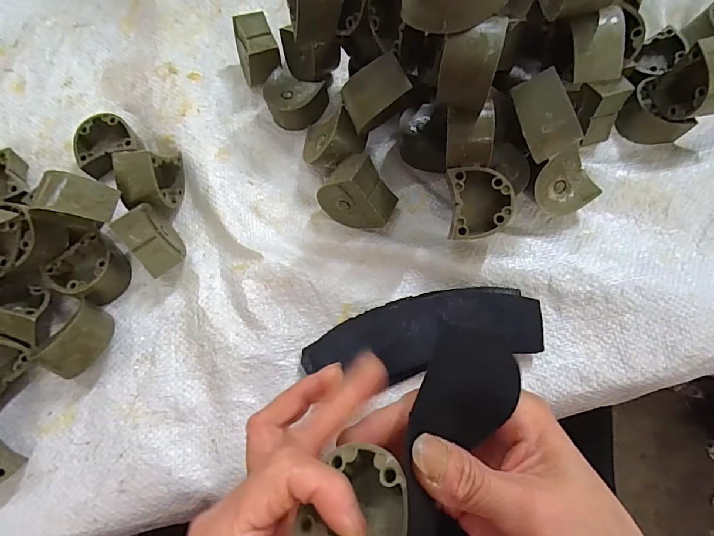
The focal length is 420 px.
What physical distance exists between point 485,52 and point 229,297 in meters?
0.217

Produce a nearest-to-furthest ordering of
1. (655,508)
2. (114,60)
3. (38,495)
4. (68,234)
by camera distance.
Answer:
(38,495)
(68,234)
(114,60)
(655,508)

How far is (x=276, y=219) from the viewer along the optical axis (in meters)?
0.314

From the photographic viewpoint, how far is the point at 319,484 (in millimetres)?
153

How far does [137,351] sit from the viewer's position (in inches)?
11.36

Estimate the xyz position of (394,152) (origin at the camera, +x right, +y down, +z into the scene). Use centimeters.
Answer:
(3.0, -9.2, 33.8)

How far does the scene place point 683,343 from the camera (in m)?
0.274

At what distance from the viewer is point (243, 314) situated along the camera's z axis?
289 millimetres

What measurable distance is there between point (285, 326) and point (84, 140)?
220mm

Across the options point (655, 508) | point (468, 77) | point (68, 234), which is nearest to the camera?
point (468, 77)

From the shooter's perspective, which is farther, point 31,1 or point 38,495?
point 31,1

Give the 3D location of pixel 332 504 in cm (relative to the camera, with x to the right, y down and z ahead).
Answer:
(-0.9, 8.4, 15.1)

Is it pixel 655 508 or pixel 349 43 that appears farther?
pixel 655 508

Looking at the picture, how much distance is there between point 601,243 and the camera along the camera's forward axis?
29.9cm

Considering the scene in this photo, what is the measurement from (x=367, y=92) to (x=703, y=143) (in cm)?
25.6

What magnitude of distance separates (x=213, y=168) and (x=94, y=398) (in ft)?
0.582

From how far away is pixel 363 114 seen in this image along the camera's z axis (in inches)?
10.73

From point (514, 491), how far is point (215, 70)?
1.230 feet

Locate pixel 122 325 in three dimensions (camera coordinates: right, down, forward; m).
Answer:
(-0.164, 0.040, 0.296)

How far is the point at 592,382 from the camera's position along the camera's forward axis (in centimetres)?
27.3

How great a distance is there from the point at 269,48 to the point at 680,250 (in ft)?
1.113

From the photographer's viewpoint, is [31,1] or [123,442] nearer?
[123,442]

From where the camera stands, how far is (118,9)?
40.3 centimetres
